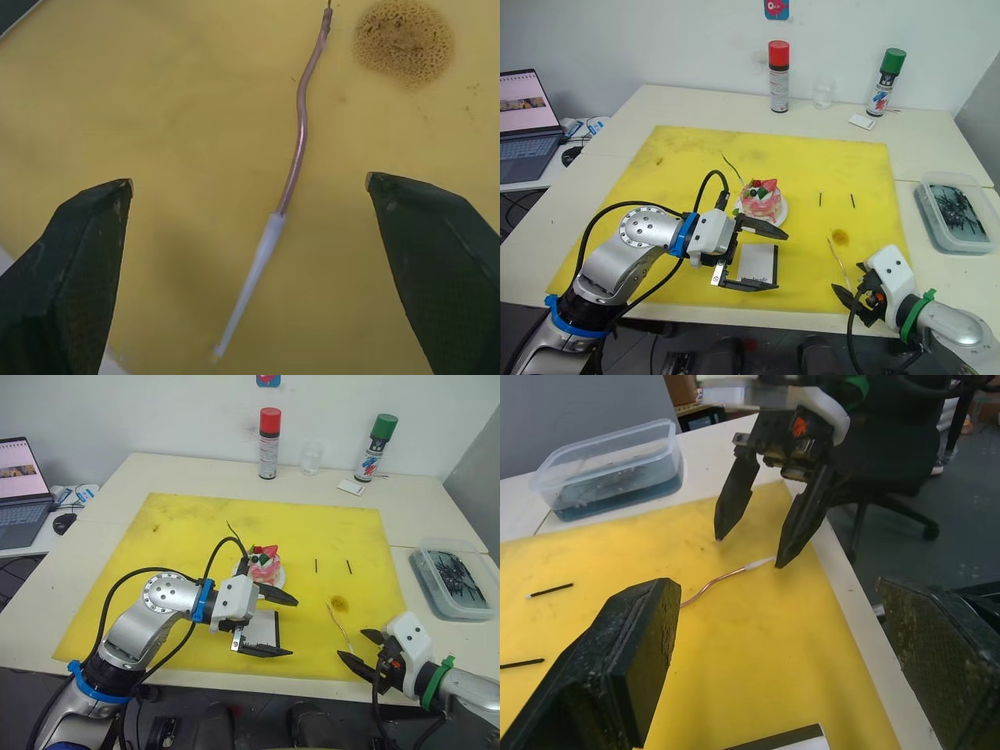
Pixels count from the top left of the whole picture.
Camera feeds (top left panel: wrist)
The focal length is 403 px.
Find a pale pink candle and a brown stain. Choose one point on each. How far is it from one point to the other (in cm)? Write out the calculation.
Pale pink candle: pixel (302, 134), depth ≈ 14.2 cm
Brown stain: pixel (402, 40), depth ≈ 15.4 cm
Offset across the image ≈ 5.6 cm
Depth offset = 15.4 - 14.2 = 1.2 cm
Straight-line distance = √(offset across the image² + depth offset²) = √(5.6² + 1.2²) = 5.7 cm
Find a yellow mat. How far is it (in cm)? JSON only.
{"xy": [146, 107], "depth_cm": 15.0}
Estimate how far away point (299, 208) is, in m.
0.13
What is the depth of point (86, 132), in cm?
14.8
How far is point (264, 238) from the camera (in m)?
0.13
